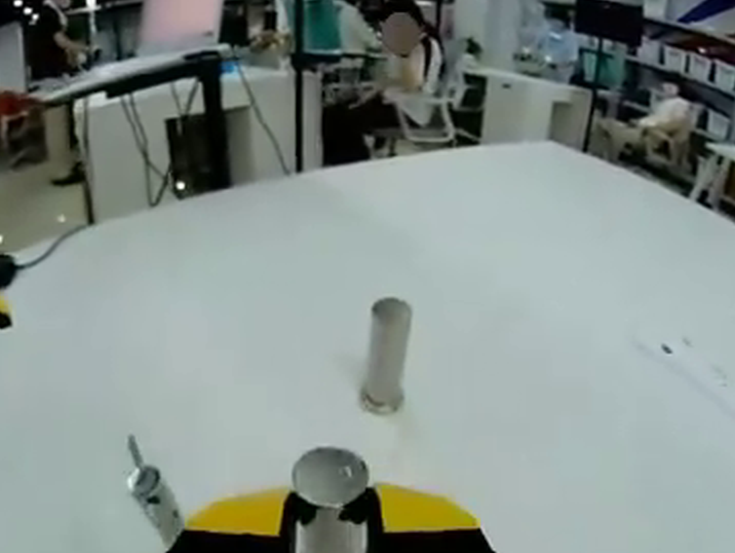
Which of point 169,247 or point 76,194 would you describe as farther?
point 76,194

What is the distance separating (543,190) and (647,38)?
493.8 centimetres

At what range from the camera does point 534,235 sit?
45.5cm

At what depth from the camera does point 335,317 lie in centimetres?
30.7

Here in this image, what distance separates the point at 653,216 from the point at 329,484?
0.665 meters

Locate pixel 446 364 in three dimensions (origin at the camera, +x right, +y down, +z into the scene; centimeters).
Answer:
(5.1, 5.5, 27.1)

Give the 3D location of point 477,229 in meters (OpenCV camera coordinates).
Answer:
(0.118, -0.051, 0.455)

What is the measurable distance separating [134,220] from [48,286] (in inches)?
5.65

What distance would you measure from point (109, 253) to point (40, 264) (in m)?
0.081

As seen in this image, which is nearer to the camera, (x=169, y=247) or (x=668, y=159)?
(x=169, y=247)

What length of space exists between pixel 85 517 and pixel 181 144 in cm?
207.6

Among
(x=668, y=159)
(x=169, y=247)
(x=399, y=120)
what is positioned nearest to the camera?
(x=169, y=247)

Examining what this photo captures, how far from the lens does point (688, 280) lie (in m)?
0.398

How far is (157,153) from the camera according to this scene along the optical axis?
5.586 ft

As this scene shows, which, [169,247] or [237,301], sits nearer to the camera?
[237,301]

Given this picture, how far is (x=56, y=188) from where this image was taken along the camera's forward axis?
2745 mm

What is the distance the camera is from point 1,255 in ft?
1.056

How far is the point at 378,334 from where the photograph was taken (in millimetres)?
212

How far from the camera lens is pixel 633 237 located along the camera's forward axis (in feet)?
1.585

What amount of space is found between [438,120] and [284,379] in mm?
2167

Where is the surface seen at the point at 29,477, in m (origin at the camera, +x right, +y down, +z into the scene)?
(-0.177, 0.107, 0.161)

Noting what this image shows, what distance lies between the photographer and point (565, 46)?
3.888 m

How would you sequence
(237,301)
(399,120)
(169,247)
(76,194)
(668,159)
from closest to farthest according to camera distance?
(237,301), (169,247), (399,120), (76,194), (668,159)
